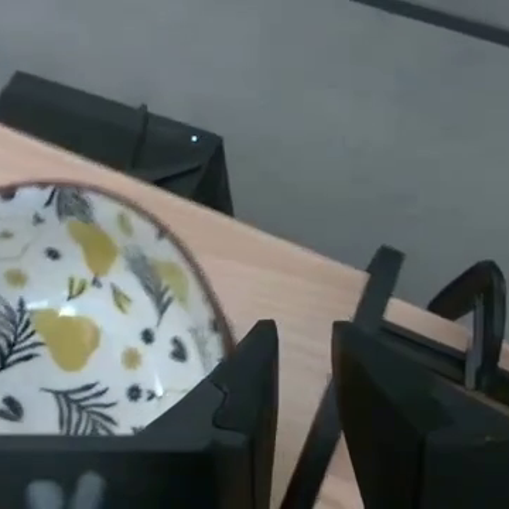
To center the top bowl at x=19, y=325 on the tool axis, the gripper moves 4.9 inches left and 1.9 inches down.
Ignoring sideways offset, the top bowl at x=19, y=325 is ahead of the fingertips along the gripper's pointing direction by 3.7 inches.
